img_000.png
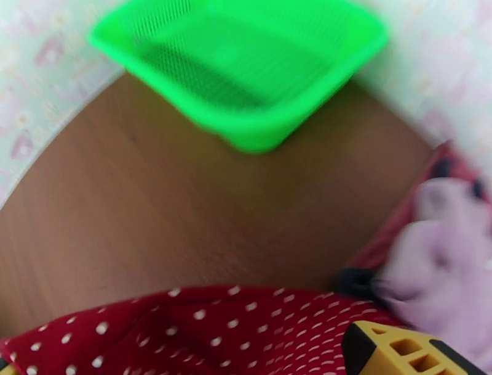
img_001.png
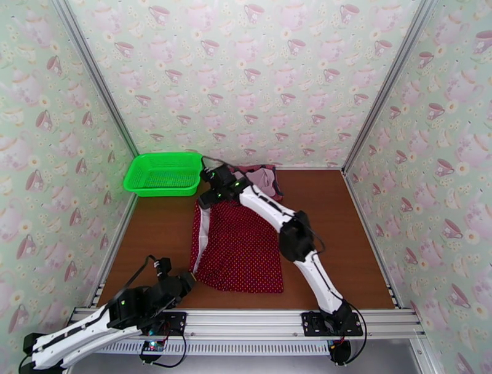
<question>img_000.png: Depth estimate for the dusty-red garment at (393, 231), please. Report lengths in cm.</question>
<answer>about 21.6 centimeters</answer>
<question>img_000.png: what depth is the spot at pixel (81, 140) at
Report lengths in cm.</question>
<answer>about 30.6 centimeters</answer>
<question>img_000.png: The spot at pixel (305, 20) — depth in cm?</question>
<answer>about 28.4 centimeters</answer>
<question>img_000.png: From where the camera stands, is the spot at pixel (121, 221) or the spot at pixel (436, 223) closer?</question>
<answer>the spot at pixel (436, 223)</answer>
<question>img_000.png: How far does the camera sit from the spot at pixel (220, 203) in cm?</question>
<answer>about 25.1 centimeters</answer>
